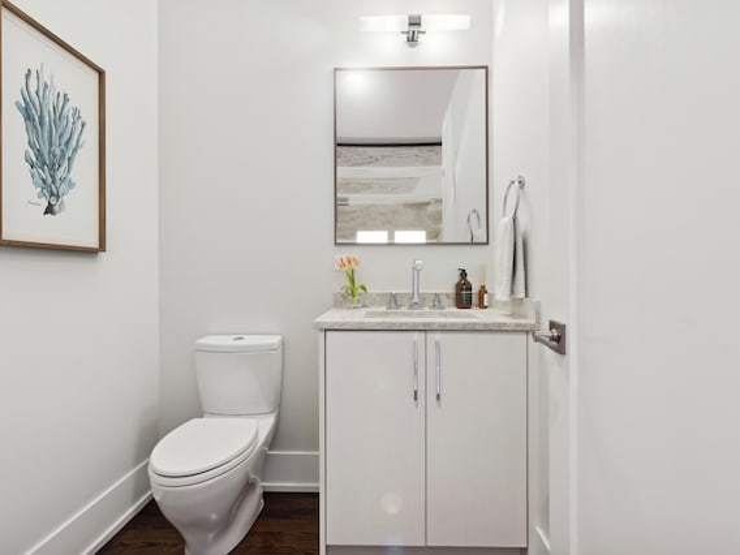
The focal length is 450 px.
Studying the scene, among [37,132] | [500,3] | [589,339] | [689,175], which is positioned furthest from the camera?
[500,3]

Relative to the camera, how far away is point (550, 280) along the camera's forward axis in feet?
3.19

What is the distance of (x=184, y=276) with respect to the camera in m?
2.24

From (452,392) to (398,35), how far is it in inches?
68.0

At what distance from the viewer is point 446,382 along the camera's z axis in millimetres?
1619

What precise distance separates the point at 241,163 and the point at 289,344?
93 cm

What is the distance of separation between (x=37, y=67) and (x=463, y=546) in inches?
87.3

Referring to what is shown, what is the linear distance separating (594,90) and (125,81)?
6.51 ft

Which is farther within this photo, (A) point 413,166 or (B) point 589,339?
(A) point 413,166

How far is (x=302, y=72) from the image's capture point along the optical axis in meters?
2.22

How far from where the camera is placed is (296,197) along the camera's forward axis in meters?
2.23

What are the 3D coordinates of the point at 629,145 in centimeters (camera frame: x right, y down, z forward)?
(39, -20, 67)

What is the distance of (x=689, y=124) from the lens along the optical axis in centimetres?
55

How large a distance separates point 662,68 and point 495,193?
62.8 inches

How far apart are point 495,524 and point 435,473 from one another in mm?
285

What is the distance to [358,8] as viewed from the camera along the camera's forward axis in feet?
7.26

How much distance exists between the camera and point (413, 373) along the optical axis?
63.7 inches

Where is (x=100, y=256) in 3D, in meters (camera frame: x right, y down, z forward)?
(-1.09, -0.09, 1.82)

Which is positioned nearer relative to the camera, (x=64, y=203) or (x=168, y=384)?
(x=64, y=203)

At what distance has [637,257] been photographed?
66 cm

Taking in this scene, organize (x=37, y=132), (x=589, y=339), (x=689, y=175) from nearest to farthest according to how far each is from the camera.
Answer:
(x=689, y=175) → (x=589, y=339) → (x=37, y=132)

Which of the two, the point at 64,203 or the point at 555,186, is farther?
the point at 64,203

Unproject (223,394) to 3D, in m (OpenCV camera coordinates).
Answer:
(-0.66, 0.53, 2.02)
